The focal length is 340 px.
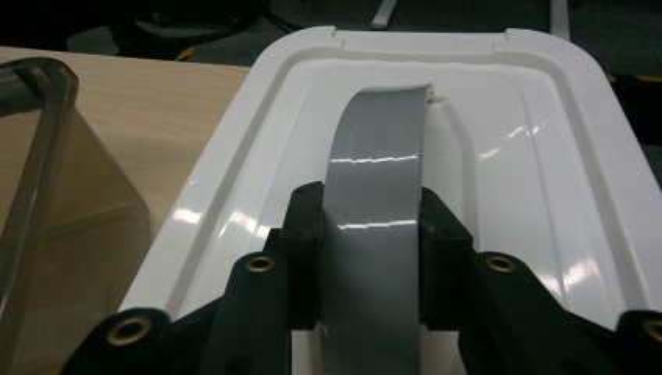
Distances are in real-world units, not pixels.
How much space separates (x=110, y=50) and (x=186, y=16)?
0.39 meters

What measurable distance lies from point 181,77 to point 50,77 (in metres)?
0.22

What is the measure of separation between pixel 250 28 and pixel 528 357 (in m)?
1.88

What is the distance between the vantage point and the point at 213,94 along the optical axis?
38.0cm

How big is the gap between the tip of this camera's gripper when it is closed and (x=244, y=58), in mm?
1599

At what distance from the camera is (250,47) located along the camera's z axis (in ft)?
5.21

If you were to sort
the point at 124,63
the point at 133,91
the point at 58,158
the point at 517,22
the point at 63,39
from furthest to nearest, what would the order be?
the point at 517,22
the point at 63,39
the point at 124,63
the point at 133,91
the point at 58,158

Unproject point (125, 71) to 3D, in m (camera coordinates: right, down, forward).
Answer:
(-0.257, -0.145, 0.422)

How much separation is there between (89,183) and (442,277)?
230 millimetres

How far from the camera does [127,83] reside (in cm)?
40.6

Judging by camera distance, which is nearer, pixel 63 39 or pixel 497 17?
pixel 63 39

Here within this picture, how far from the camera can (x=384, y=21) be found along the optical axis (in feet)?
5.09

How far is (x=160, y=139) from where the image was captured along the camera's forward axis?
0.34 metres

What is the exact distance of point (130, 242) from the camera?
0.847ft

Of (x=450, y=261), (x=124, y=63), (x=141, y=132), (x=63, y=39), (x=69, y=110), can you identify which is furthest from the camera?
(x=63, y=39)

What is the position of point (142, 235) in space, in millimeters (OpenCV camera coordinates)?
(-152, 39, 274)

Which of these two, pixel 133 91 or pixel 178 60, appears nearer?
pixel 133 91

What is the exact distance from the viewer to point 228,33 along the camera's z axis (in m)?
1.67

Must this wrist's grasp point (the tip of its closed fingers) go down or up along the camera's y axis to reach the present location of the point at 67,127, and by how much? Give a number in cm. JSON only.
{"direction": "up", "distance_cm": 4.0}

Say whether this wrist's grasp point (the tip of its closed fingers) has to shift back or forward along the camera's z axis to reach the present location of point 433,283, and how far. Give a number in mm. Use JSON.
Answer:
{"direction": "back", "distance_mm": 42}

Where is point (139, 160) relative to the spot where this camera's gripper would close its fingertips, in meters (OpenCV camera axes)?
(-0.194, -0.033, 0.215)

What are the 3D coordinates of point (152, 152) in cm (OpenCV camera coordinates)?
(-17.6, -3.4, 33.3)

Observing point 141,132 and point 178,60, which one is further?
point 178,60

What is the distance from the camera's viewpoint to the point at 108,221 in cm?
23.2

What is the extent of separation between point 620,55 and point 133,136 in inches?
68.60

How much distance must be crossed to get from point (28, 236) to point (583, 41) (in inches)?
72.76

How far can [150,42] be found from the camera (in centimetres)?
155.0
